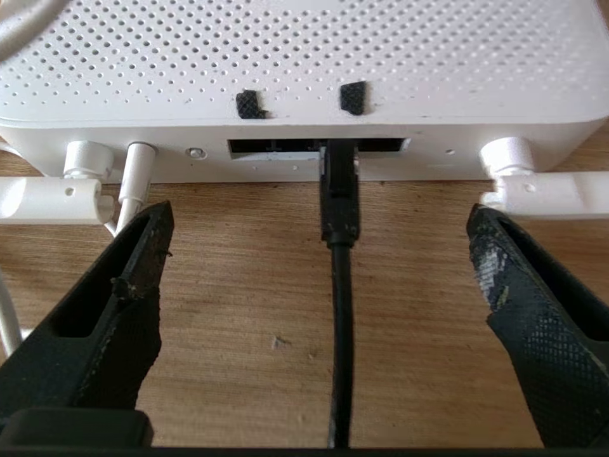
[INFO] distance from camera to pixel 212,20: 0.13 metres.
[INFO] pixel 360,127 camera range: 0.12 metres.
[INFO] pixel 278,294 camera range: 0.14 metres.
